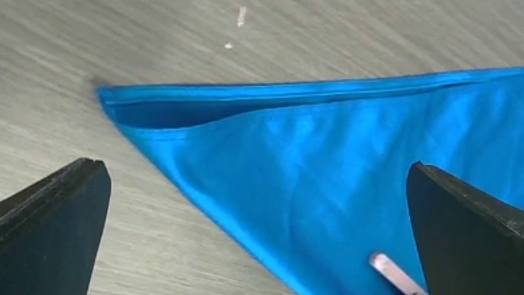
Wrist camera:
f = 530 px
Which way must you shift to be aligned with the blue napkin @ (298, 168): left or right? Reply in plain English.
Right!
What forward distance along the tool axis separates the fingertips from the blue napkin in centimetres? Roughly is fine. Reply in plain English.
I'd say 10 centimetres.
